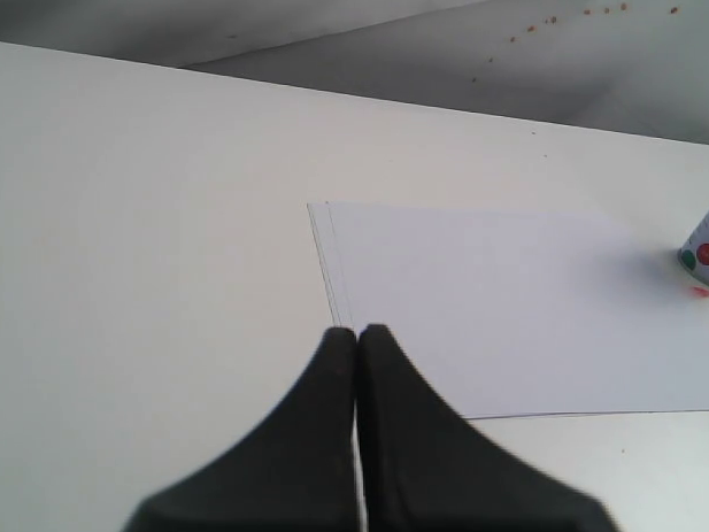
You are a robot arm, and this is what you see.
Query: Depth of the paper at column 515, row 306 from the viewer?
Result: Maybe 0.439 meters.
